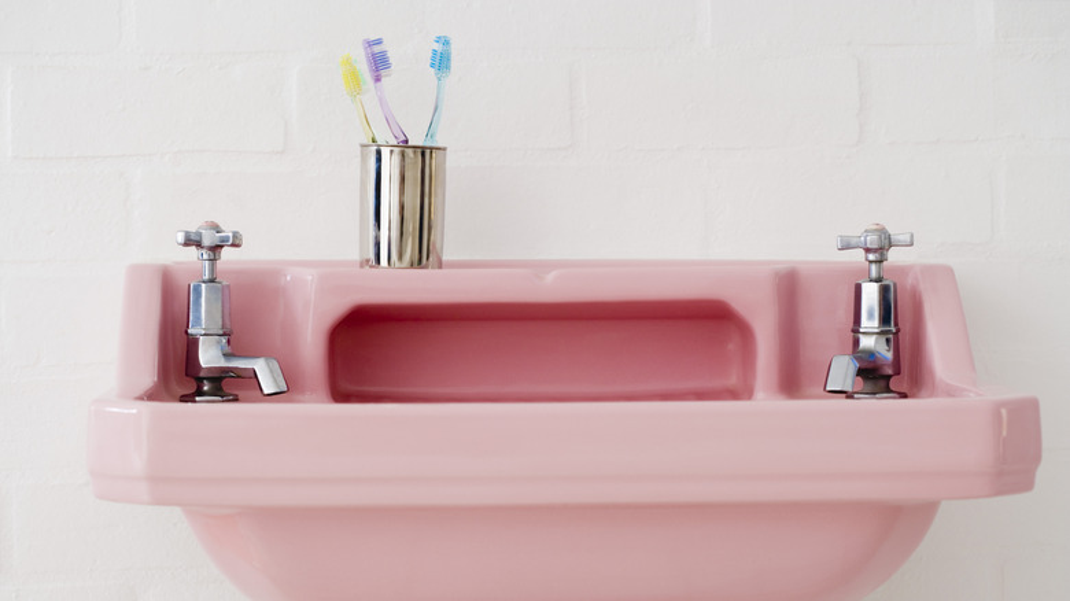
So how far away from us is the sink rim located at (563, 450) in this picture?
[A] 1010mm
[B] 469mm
A
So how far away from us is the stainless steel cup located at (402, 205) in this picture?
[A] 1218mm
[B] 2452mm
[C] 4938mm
A
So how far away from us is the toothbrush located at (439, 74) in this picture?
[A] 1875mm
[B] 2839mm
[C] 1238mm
C
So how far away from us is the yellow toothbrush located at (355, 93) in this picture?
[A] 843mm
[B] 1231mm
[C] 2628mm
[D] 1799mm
B
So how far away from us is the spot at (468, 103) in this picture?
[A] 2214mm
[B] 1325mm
B
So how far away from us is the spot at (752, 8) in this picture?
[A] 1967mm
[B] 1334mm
B
